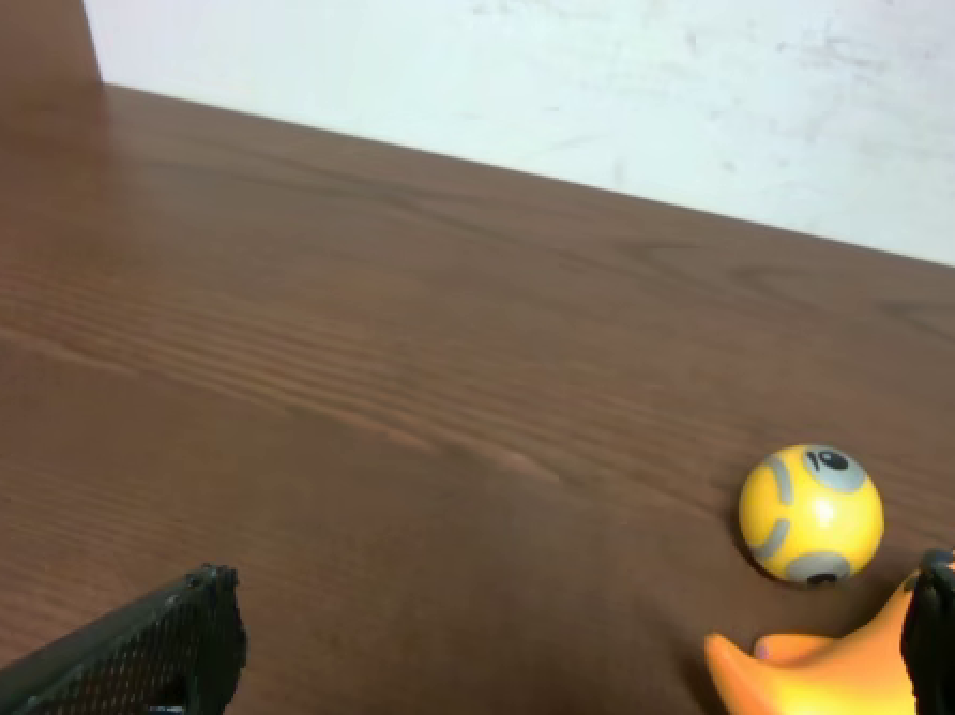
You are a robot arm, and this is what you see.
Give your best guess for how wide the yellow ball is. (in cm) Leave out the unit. 5.6
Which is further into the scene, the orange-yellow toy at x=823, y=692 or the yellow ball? yellow ball
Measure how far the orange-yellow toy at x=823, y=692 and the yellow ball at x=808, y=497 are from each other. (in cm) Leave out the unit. 8.6
